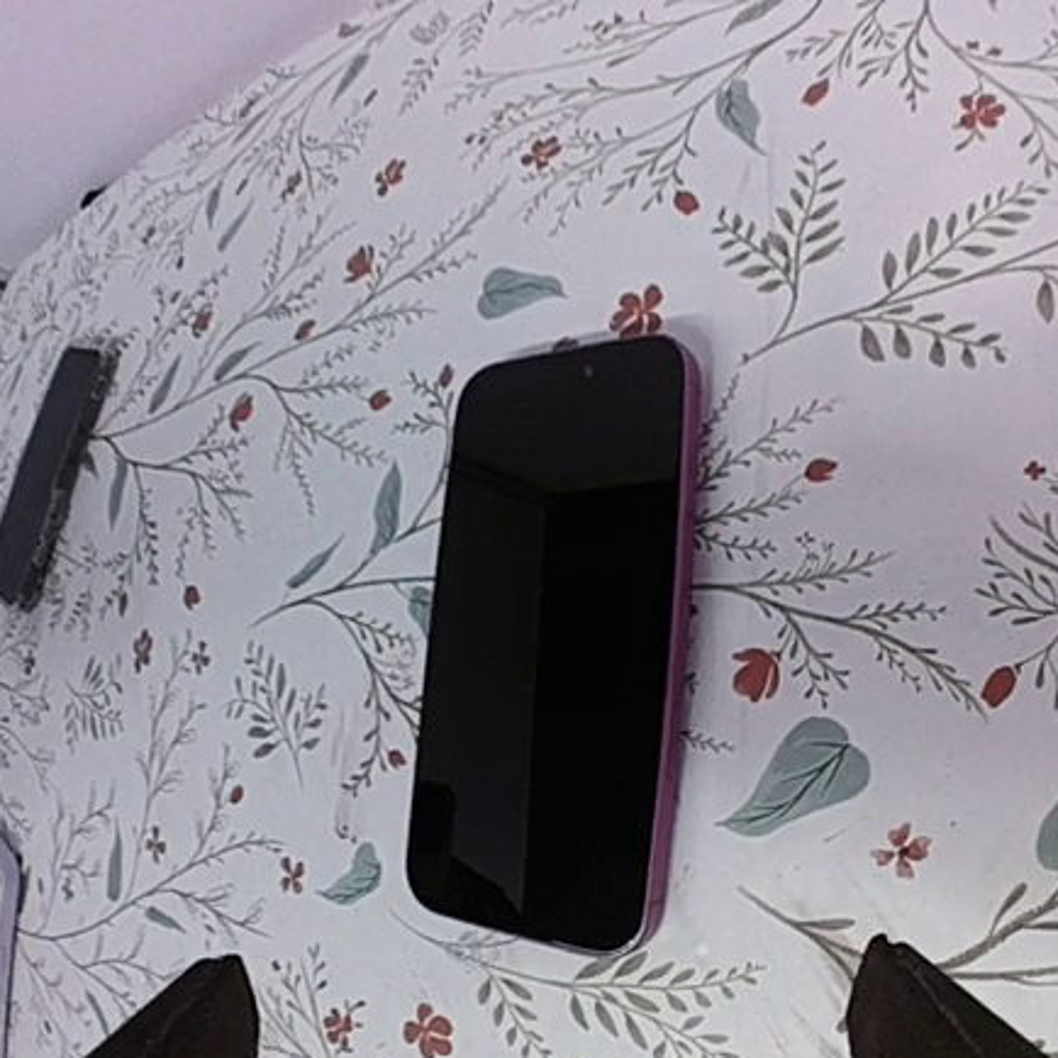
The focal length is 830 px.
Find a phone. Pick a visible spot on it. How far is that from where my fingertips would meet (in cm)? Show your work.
Where the fingertips would meet: pixel (550, 1006), depth ≈ 9.3 cm
Phone: pixel (544, 791), depth ≈ 18.8 cm
Ahead = object depth − fingertip depth = 18.8 − 9.3 = 9.5 cm
Right of the fingertips ≈ 0.0 cm
Down from the fingertips ≈ -0.4 cm
Distance = √(ahead² + right² + down²) = √(9.5² + 0.0² + (-0.4)²) = 9.5 cm
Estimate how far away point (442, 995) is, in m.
0.20
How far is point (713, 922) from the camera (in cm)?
16.7
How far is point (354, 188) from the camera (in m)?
0.30
